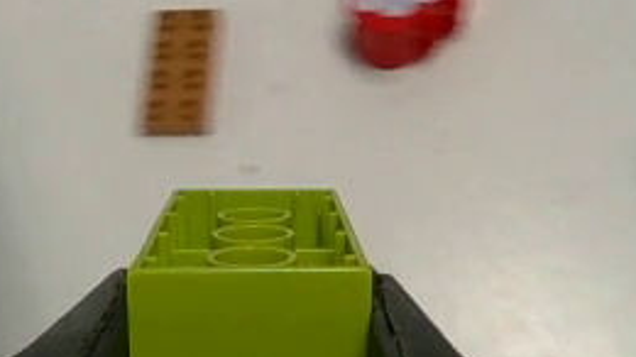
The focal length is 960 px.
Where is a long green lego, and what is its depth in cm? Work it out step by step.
Location: (250, 284)
Edge pixels: (128, 310), (370, 310)
Apparent size = 370 - 128 = 242 px
Physical size ≈ 3.2 cm
Depth = focal length · physical size / apparent size = 960 · 3.2 / 242 = 12.7 cm
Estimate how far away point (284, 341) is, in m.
0.13
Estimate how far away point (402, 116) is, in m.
0.43
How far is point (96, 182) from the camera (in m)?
0.44
